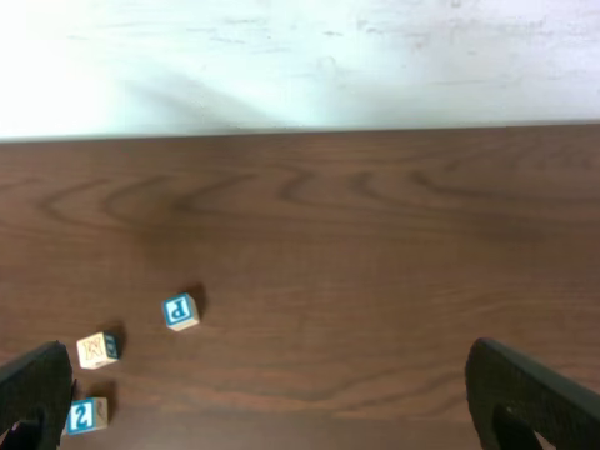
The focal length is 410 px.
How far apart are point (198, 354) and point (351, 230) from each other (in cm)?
23.0

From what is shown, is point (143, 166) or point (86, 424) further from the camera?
point (143, 166)

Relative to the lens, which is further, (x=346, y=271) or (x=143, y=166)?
(x=143, y=166)

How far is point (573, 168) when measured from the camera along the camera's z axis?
0.53 meters

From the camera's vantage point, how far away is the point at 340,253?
48.9 centimetres

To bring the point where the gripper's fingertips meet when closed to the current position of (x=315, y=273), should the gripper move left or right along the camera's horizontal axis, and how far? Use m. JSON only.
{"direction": "right", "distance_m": 0.026}

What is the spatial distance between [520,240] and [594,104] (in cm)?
21.9

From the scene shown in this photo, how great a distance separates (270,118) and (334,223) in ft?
0.59

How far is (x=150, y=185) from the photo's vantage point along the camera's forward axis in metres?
0.53

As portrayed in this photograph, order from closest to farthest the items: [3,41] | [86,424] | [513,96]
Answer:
[86,424]
[3,41]
[513,96]

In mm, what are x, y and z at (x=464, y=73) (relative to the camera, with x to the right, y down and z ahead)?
(196, -182, 503)

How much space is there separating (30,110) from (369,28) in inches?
18.67

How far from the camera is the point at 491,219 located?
0.50m

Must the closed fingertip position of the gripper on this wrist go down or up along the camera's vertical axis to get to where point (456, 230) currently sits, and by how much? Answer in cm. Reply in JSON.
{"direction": "up", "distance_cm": 2.8}

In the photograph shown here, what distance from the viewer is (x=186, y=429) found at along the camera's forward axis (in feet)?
1.36

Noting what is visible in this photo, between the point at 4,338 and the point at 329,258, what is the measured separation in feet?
1.32

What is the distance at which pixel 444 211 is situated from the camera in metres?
0.51

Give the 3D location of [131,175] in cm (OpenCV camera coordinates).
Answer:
(-23.2, -6.8, 54.0)

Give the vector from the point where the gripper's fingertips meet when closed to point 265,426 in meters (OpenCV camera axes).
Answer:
(-0.027, 0.174, 0.322)

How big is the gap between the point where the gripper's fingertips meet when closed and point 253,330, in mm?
373

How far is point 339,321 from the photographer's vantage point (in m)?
0.46

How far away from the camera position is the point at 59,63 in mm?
474

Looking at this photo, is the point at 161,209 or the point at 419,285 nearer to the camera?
the point at 419,285

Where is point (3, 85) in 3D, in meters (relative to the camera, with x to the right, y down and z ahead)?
(-0.396, -0.186, 0.502)

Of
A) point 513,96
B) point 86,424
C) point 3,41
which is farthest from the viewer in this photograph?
point 513,96

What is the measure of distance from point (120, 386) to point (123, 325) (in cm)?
6.8

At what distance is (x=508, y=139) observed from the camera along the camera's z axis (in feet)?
1.79
